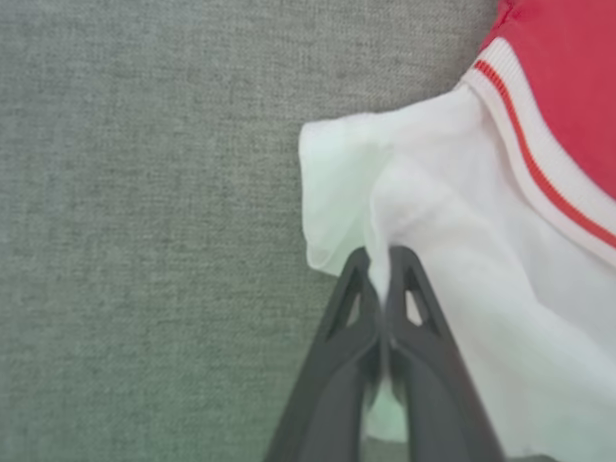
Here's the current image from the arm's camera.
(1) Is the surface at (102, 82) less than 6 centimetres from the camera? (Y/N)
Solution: N
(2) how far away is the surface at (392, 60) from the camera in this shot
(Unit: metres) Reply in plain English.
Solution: The estimated depth of the surface at (392, 60) from the camera is 0.137 metres.
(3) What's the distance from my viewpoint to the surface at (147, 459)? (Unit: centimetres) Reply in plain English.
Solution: The distance between the lens and the surface at (147, 459) is 12.7 centimetres.
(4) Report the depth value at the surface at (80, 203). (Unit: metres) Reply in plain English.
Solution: Looking through the camera, the surface at (80, 203) is about 0.129 metres away.
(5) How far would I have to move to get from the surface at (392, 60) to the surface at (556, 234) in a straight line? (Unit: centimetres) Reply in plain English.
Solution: The straight-line distance between the surface at (392, 60) and the surface at (556, 234) is 6.7 centimetres.
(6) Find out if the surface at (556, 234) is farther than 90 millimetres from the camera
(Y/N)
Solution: Y
